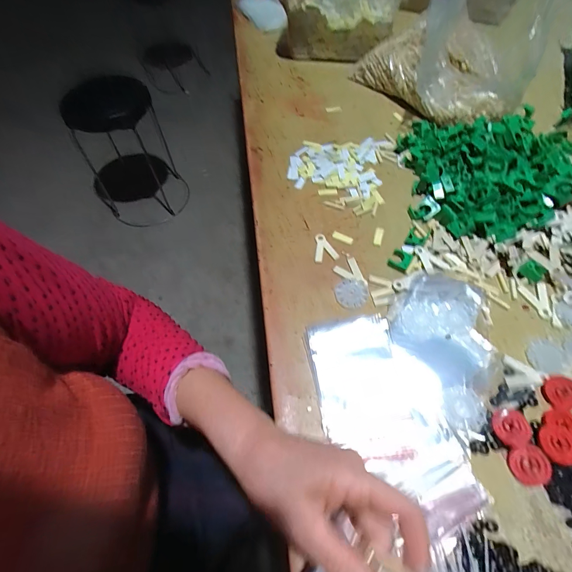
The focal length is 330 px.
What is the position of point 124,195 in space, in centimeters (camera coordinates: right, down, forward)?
(-68.5, -38.4, 139.7)

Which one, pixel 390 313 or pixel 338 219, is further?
pixel 338 219

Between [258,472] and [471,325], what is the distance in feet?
0.920

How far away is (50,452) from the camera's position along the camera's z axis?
21.1 centimetres

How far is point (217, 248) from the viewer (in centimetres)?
140.9

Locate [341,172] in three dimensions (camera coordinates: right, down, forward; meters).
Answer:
(0.084, -0.172, 0.496)

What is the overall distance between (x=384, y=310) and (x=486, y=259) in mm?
154

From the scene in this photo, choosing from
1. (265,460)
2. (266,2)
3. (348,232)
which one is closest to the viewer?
(265,460)

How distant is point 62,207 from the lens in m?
1.340

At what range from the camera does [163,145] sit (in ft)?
4.673

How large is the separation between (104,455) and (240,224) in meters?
1.212

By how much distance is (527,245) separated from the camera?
1.311 ft

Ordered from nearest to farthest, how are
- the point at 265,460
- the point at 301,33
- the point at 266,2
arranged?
1. the point at 265,460
2. the point at 301,33
3. the point at 266,2

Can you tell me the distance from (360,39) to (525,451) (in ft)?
2.387

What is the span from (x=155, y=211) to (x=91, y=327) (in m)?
1.254

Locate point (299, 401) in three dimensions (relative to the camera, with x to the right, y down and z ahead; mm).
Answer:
(13, 116, 330)

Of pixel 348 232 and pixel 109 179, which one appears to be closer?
pixel 348 232

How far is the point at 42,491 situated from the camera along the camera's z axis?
202 mm

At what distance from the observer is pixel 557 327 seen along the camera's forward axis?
1.201 ft

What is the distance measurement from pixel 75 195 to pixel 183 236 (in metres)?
0.450

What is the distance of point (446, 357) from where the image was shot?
347 millimetres

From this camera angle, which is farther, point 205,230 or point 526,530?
point 205,230

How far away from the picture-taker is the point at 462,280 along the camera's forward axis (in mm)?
399
